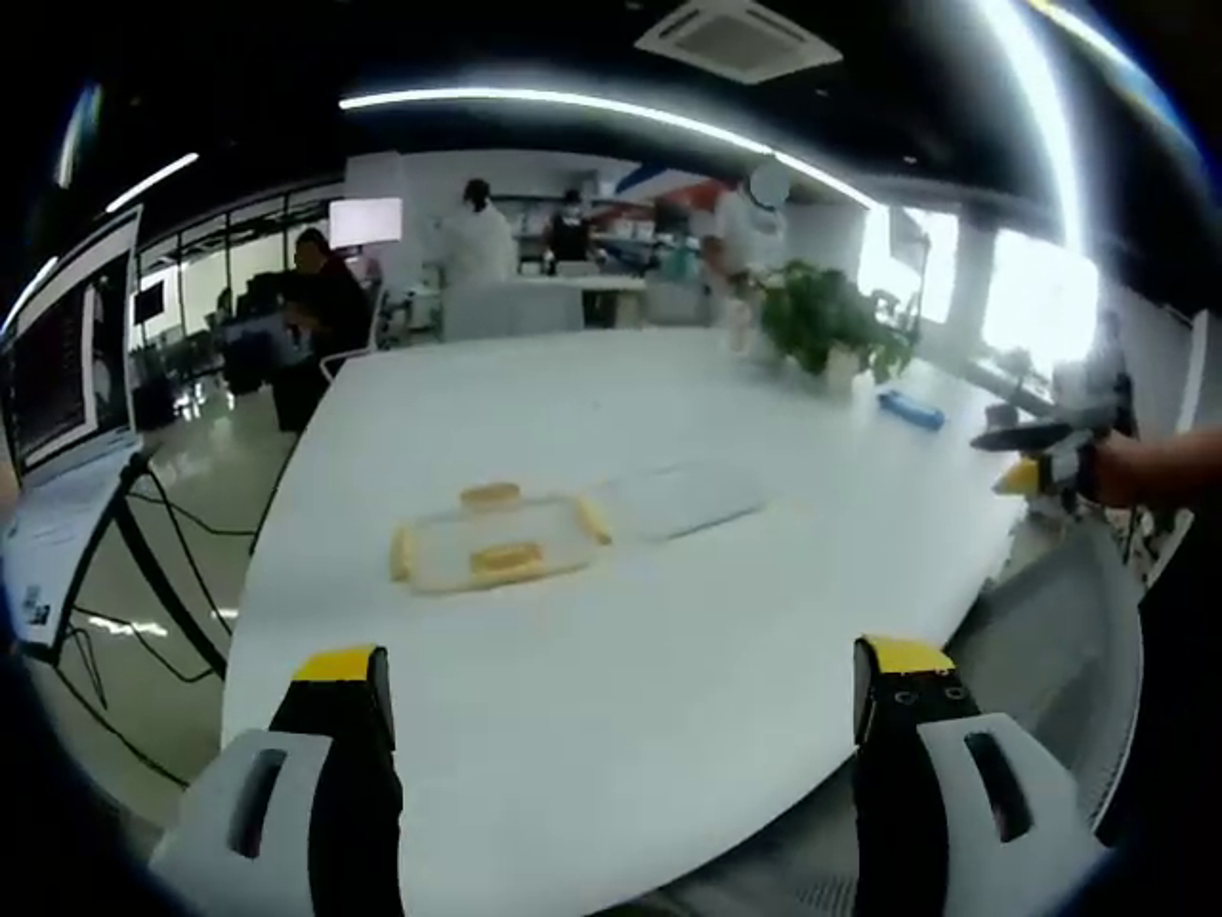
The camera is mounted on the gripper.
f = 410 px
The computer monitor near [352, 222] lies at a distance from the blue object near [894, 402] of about 124.5in.
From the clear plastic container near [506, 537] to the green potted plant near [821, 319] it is 30.8in.
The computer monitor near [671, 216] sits 166.8in from the camera.
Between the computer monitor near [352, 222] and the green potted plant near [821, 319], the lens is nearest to the green potted plant.
